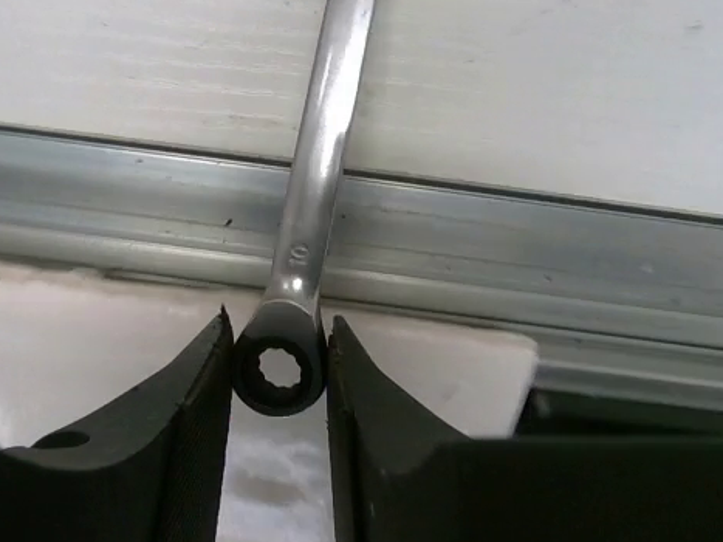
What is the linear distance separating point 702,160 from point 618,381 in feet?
0.22

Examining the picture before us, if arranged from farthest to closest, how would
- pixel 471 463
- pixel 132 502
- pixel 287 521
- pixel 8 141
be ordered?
pixel 287 521 > pixel 8 141 > pixel 132 502 > pixel 471 463

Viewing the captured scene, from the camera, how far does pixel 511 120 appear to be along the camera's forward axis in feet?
0.52

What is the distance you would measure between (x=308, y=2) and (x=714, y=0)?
9.5 centimetres

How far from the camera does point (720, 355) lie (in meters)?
0.19

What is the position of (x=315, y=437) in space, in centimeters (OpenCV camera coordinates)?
(-1.6, 5.5, 20.0)

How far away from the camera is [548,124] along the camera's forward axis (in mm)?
159

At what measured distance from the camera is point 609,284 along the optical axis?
17.8 centimetres

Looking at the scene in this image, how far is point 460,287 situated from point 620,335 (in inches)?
1.93

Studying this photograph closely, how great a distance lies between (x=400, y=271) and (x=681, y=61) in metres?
0.09

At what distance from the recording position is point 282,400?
0.443 feet

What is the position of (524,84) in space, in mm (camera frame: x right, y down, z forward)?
(40, -47, 154)

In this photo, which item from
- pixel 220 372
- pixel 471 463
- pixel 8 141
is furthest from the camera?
pixel 8 141

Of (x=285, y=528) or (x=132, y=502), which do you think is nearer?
(x=132, y=502)

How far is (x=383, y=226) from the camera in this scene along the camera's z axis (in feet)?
0.56

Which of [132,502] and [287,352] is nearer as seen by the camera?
[132,502]

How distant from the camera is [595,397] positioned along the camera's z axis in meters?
0.19

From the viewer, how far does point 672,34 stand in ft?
0.49

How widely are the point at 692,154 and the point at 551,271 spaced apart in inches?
1.81

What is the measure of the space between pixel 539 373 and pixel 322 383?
0.269ft

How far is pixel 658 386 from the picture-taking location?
0.19 meters

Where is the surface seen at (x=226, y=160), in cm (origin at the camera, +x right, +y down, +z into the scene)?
(-3.6, -3.0, 16.1)

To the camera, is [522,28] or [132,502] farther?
[522,28]
